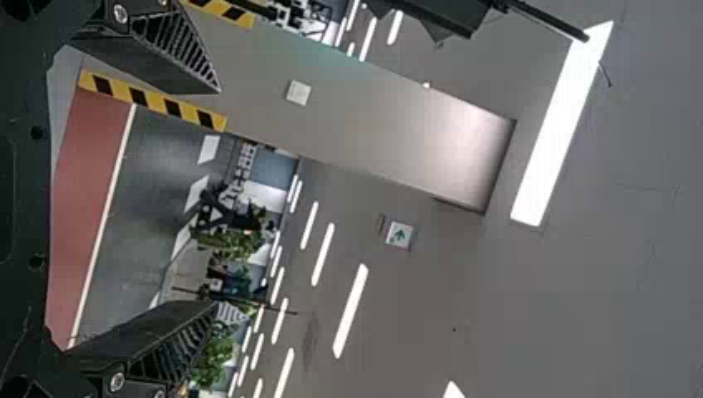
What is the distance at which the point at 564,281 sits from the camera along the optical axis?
185.7cm

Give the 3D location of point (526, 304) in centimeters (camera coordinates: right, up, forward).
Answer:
(100.4, -61.5, 205.2)

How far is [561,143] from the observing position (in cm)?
211.4

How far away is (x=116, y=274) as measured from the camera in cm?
373.2

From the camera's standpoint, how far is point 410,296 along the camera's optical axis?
3.366 metres

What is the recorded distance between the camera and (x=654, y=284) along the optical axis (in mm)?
1463

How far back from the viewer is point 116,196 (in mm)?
3117

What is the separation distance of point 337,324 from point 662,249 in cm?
421.7

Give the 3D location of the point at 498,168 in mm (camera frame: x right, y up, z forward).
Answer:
(1063, 214, 2601)

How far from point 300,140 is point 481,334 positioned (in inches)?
67.49

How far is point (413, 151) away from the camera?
243.9 cm

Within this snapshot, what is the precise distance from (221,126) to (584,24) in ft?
7.695

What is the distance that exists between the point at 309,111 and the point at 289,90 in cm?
17.6

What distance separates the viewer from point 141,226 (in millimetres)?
4119

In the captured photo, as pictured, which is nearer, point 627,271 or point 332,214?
point 627,271

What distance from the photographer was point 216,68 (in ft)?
6.890

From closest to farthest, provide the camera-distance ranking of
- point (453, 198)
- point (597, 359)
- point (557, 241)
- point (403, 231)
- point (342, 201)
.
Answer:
point (597, 359)
point (557, 241)
point (453, 198)
point (403, 231)
point (342, 201)

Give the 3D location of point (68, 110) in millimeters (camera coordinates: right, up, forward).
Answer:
(-1547, 479, 1940)

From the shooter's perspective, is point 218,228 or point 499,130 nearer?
point 499,130

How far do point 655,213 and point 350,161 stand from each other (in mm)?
1581

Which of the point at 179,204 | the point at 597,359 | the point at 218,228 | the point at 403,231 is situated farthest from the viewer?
the point at 218,228

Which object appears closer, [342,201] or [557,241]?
[557,241]

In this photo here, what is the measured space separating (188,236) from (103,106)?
232.41 inches
